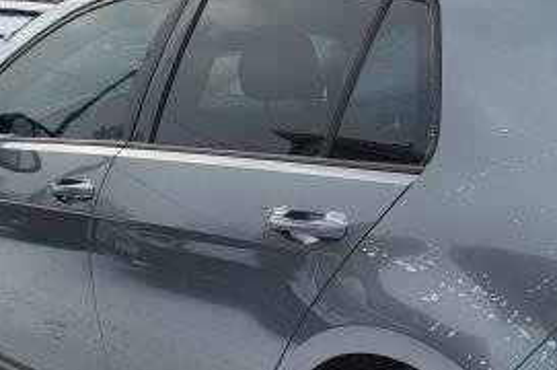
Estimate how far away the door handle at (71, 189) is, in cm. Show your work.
Edges: (49, 192), (94, 188)
Real size ~ 11.6 cm
Size in the image = sqrt((94 - 49)**2 + (192 - 188)**2) = 45 px
Focal length ~ 990 px
Distance = focal length * real size / size in the image = 990 * 11.6 / 45 = 255.2 cm
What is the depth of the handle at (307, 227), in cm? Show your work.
Edges: (266, 222), (347, 230)
Real size ~ 15.7 cm
Size in the image = sqrt((347 - 266)**2 + (230 - 222)**2) = 81 px
Distance = focal length * real size / size in the image = 990 * 15.7 / 81 = 191.9 cm
